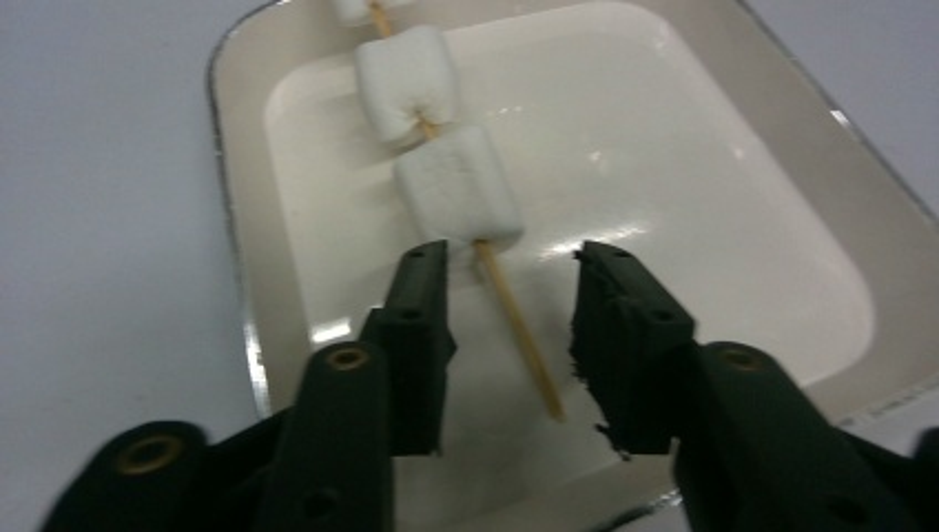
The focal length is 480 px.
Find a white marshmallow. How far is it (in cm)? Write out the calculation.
Position in the image: (406, 72)
Edge pixels: (361, 101), (456, 70)
Apparent size = sqrt((456 - 361)**2 + (101 - 70)**2) = 100 px
Real size ~ 2.4 cm
Distance = focal length * real size / apparent size = 480 * 2.4 / 100 = 11.5 cm
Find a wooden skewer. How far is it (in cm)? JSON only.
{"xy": [483, 249], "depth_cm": 11.3}
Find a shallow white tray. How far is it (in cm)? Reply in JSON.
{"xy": [685, 158], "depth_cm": 13.6}
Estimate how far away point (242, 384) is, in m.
0.108
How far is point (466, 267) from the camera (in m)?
0.120
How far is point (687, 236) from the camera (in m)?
0.126
